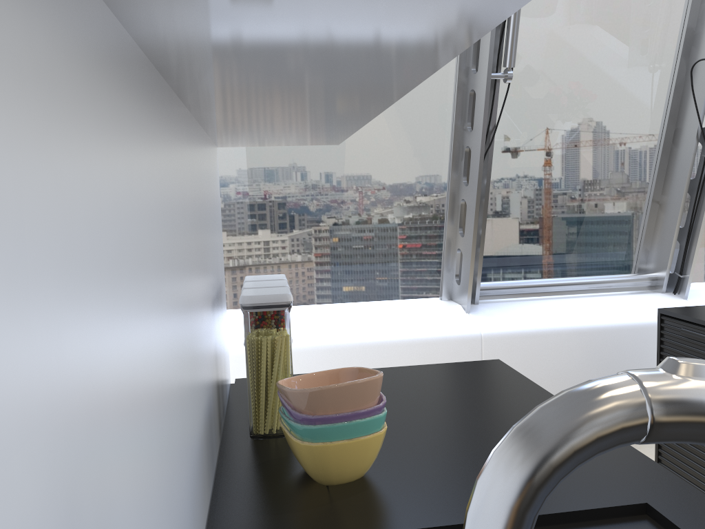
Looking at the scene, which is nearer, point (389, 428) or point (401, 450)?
point (401, 450)

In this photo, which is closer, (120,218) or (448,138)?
(120,218)

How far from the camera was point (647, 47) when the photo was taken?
132 inches

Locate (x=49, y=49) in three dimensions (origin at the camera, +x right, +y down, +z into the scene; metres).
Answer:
(-0.17, -0.12, 0.34)

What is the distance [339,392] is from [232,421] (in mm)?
497

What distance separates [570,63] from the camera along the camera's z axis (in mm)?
3324

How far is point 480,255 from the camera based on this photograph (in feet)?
11.3

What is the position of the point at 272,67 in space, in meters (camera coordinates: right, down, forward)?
(-0.09, -0.23, 0.72)

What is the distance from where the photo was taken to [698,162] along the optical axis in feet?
12.0

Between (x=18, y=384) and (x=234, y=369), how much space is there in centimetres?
289

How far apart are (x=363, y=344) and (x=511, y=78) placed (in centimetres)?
153

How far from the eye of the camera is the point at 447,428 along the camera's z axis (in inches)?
52.6

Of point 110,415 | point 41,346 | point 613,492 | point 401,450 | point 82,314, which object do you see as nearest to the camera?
point 41,346

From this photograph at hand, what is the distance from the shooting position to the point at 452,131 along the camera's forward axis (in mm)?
3366

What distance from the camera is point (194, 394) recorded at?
0.91m

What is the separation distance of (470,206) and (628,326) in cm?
111

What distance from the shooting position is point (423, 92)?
326 centimetres

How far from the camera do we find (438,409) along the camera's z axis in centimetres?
146

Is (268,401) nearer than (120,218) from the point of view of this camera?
No

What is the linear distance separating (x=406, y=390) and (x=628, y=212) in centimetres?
269

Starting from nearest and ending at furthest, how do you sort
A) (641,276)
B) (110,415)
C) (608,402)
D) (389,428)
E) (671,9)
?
(608,402) < (110,415) < (389,428) < (671,9) < (641,276)

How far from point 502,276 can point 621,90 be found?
4.09 ft

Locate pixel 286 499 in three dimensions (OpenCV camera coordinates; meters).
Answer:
(-0.11, 0.40, 1.04)
